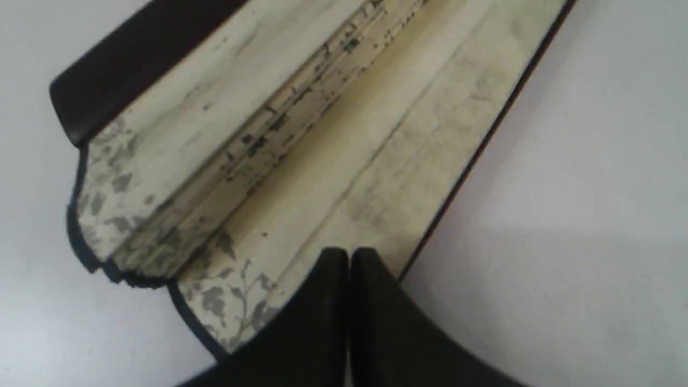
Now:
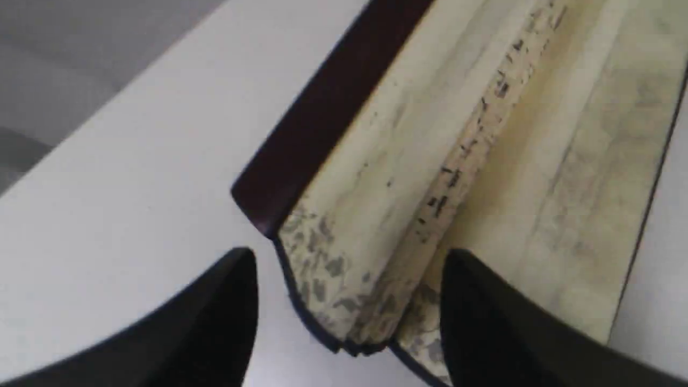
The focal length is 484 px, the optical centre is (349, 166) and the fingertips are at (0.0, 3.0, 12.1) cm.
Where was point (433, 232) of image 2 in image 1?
[243, 173]
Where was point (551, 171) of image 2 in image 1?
[377, 142]
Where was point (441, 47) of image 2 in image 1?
out of view
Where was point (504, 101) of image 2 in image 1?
[351, 59]
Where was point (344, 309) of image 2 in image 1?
[114, 228]
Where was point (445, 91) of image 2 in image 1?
[292, 26]
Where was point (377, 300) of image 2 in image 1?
[156, 228]
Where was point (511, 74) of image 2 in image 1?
[363, 31]
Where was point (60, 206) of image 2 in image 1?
out of view
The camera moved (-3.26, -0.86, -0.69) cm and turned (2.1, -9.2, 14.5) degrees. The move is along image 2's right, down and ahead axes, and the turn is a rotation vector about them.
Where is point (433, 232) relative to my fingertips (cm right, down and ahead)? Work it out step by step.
Match in image 1: (243, 173)
Lens distortion: small
With the camera's turn undone = (243, 173) rotated by (-2.1, 9.2, -14.5) degrees = (329, 206)
Disparity in x = 329 - 433 = -104 px
Pixels from centre = 329 - 349 = -20 px
Depth = (focal length * move right - pixels from centre * move ahead) / disparity = (484 * (-3.26) - (-20) * (-0.69)) / (-104) = (-1577.84 - 13.8) / (-104) = -1591.64 / (-104) = 15.3 cm
Right of the camera = (x - centre x) * depth / focal length = (433 - 349) * 15.3 / 484 = 2.7 cm
Down from the camera = (y - centre y) * depth / focal length = (232 - 166) * 15.3 / 484 = 2.1 cm
Offset = (right, down, depth) - fingertips = (2.7, 2.1, 15.3) - (0.0, 3.0, 12.1) = (2.7, -0.9, 3.2) cm
Is that point where the fingertips would close? no
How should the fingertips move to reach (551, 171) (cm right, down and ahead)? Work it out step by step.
Match in image 1: (377, 142)
Lens distortion: small
With the camera's turn undone = (377, 142) rotated by (-2.1, 9.2, -14.5) degrees = (451, 143)
Disparity in x = 451 - 551 = -100 px
Pixels from centre = 451 - 349 = 102 px
Depth = (focal length * move right - pixels from centre * move ahead) / disparity = (484 * (-3.26) - 102 * (-0.69)) / (-100) = (-1577.84 - (-70.38)) / (-100) = -1507.46 / (-100) = 15.1 cm
Right of the camera = (x - centre x) * depth / focal length = (551 - 349) * 15.1 / 484 = 6.3 cm
Down from the camera = (y - centre y) * depth / focal length = (171 - 166) * 15.1 / 484 = 0.2 cm
Offset = (right, down, depth) - fingertips = (6.3, 0.2, 15.1) - (0.0, 3.0, 12.1) = (6.3, -2.8, 3.0) cm
Is that point where the fingertips would close? no
